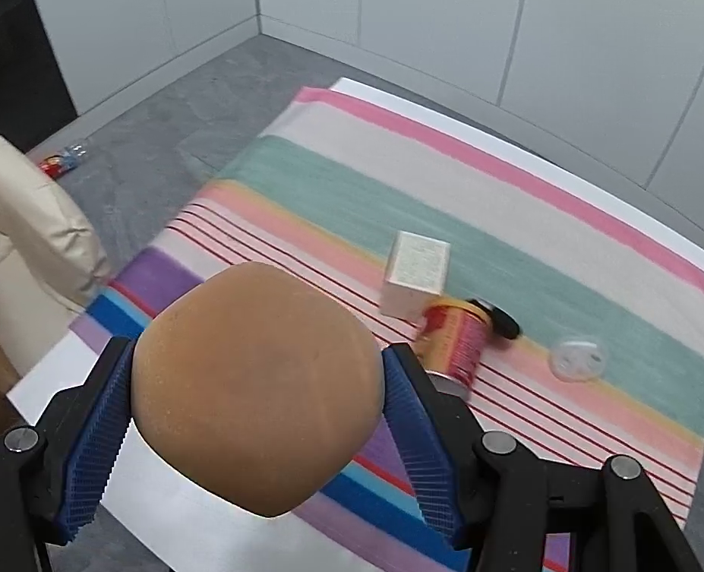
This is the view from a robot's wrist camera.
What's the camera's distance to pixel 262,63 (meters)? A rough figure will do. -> It's roughly 1.38m from the lens.
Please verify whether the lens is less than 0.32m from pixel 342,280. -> nope
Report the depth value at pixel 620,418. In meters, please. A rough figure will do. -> About 0.35m.
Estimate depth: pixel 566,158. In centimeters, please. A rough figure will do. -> Around 116cm.
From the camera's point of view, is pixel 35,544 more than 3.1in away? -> nope
